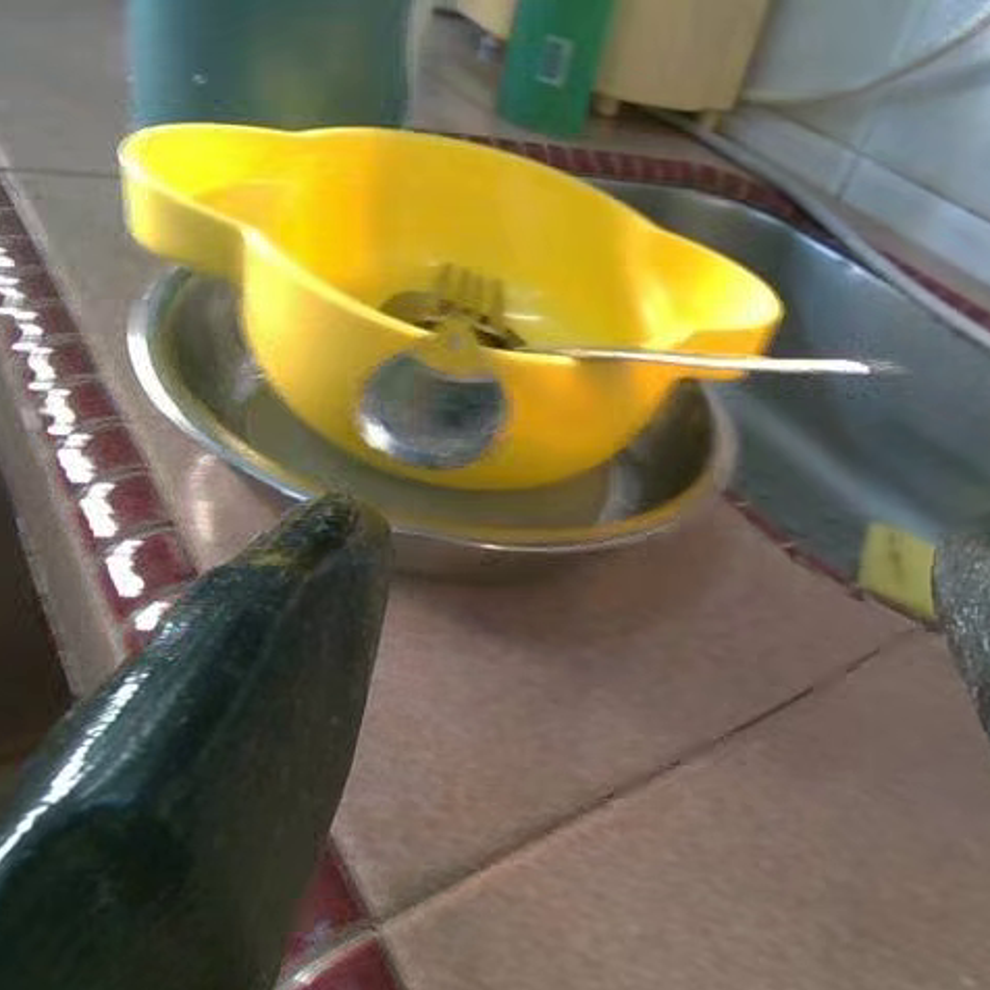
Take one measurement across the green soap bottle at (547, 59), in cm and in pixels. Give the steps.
Actual size ≈ 5.6 cm
Edges: (508, 49), (595, 71)
Size in the image = sqrt((595 - 508)^2 + (71 - 49)^2) = 90 px
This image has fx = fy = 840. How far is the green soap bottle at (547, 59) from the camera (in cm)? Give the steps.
Depth = focal length * actual size / size in the image = 840 * 5.6 / 90 = 52.3 cm
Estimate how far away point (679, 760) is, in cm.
17.2
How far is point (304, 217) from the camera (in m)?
0.211
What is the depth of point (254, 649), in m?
0.065
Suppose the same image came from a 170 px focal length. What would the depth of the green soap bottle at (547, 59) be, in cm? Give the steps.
Depth = focal length * actual size / size in the image = 170 * 5.6 / 90 = 10.6 cm
